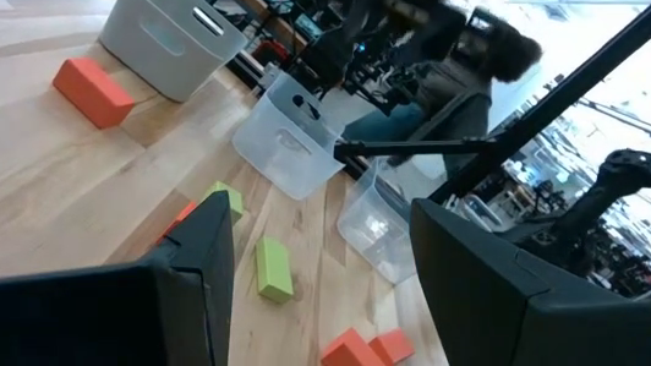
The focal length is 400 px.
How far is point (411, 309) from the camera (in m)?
0.544
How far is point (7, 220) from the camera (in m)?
0.236
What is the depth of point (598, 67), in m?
0.669
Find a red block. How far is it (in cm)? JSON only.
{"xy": [83, 82], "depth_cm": 34.6}
